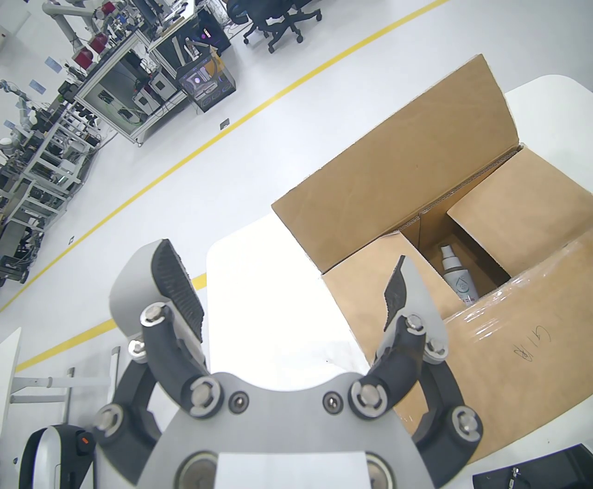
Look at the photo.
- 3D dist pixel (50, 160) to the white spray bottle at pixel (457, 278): 551 cm
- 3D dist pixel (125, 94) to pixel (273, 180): 268 cm
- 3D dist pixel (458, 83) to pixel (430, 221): 17 cm
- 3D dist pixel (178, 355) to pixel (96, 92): 383 cm
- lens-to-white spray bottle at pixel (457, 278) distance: 34 cm
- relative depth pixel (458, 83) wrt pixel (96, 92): -223 cm
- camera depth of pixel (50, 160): 343 cm
